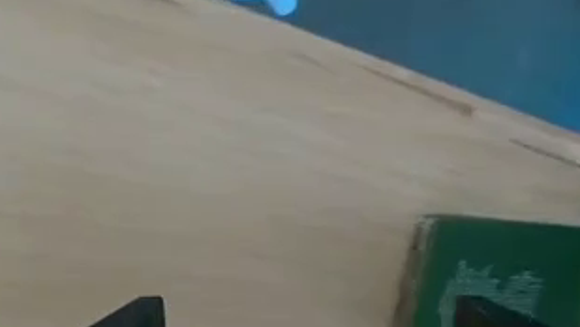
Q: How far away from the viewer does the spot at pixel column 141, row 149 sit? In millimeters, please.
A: Roughly 160 millimeters from the viewpoint.
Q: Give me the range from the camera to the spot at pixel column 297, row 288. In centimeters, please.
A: It's roughly 17.3 centimeters from the lens.
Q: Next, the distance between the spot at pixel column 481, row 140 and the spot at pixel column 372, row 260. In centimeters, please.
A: 5.1 centimeters
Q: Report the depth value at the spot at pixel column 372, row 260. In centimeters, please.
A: It's roughly 18.0 centimeters from the lens.
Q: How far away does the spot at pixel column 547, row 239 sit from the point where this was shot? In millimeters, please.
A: Roughly 140 millimeters from the viewpoint.
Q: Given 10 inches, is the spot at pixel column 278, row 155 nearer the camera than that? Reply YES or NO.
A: YES
